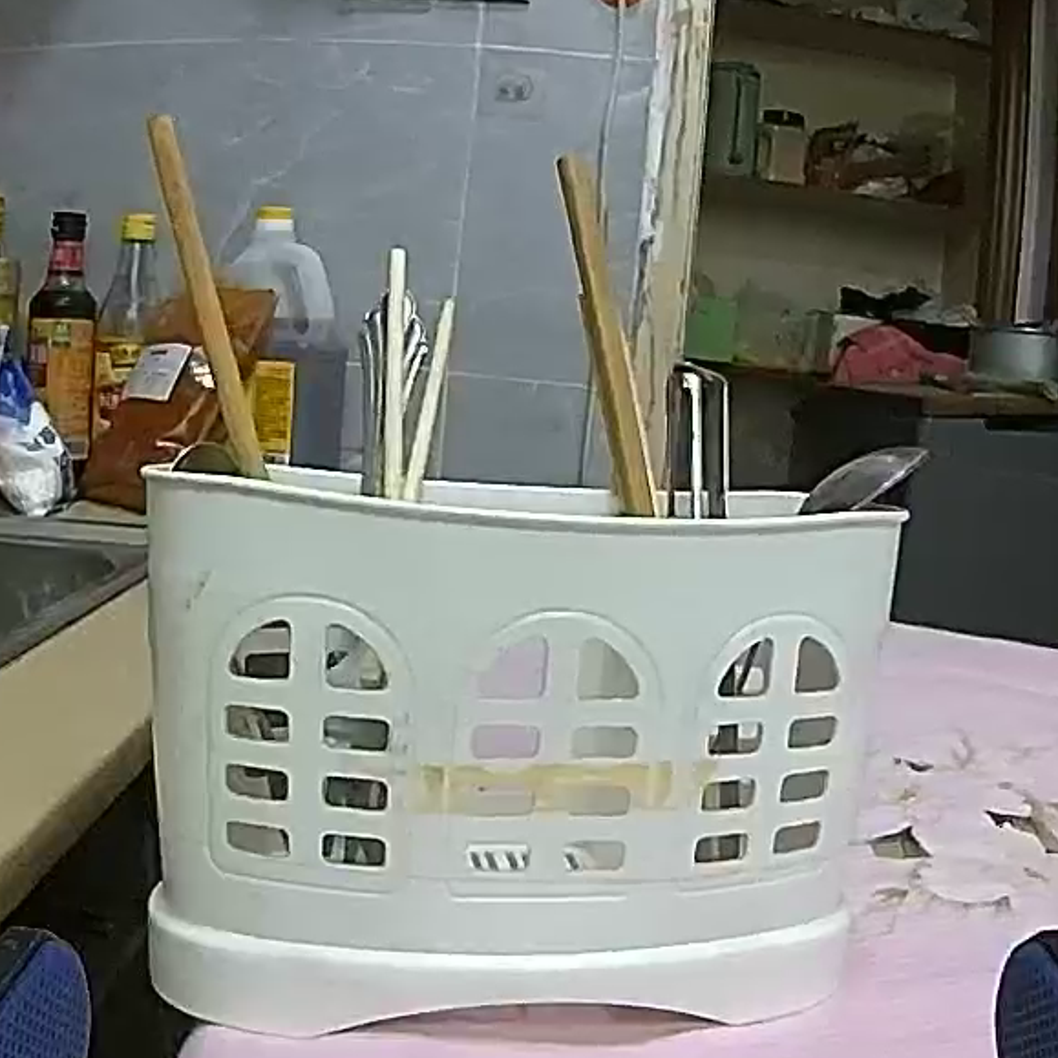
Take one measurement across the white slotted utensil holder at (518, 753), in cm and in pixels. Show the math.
Actual size ≈ 17.2 cm
Opposite edges: (154, 723), (874, 706)
Size in the image = √((874 - 154)² + (723 - 706)²) = 720 px
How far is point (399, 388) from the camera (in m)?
0.295
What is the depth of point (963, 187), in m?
2.090
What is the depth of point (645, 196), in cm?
92.5
